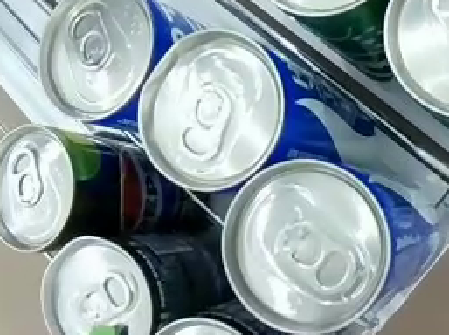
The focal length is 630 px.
Question: 9 cm: is the blue Pocari Sweat can at [320, 241] wider than that?
[1] No
[2] Yes
Answer: 1

